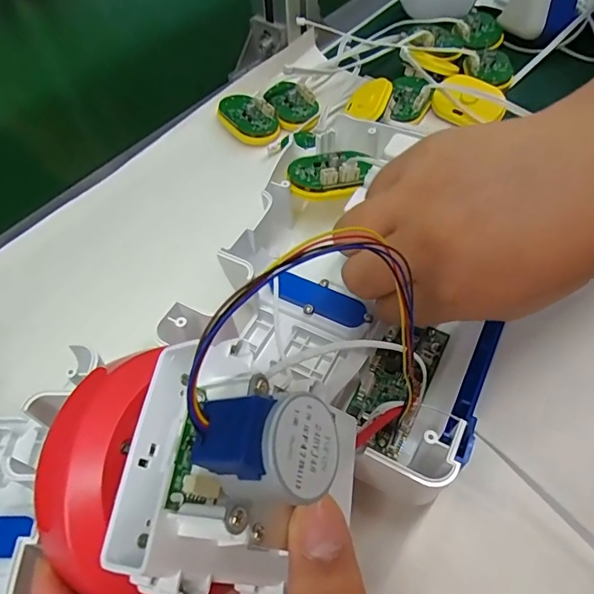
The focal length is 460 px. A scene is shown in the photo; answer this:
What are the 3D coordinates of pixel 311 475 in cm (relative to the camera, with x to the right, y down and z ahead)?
(0.3, 3.8, 10.0)

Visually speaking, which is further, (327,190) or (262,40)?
(262,40)

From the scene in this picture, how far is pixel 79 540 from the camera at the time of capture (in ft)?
0.411

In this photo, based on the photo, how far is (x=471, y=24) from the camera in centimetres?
41.3

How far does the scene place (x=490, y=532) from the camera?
0.201m

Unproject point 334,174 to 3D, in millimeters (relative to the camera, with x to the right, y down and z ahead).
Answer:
(20, -66, 249)

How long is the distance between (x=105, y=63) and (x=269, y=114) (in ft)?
1.794

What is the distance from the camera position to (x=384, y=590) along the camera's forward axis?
191mm

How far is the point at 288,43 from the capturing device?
38.4cm

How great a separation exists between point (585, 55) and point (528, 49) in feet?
0.155

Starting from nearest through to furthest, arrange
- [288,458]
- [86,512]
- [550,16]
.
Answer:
[288,458] < [86,512] < [550,16]

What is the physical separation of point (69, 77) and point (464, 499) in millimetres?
770

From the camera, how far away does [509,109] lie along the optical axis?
1.072 ft

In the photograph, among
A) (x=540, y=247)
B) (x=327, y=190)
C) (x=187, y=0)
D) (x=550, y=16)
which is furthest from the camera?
(x=187, y=0)

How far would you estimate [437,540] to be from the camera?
7.98 inches

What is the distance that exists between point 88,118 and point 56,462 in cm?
73.4

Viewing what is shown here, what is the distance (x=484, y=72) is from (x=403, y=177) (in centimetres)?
27.0

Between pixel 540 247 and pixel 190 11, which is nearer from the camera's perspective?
pixel 540 247

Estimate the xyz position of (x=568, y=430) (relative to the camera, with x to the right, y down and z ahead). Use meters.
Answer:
(0.131, 0.064, 0.224)

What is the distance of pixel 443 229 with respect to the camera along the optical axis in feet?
0.521

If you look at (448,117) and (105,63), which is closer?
(448,117)

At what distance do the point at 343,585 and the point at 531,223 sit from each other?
0.409 feet

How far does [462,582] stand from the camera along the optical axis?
7.66 inches
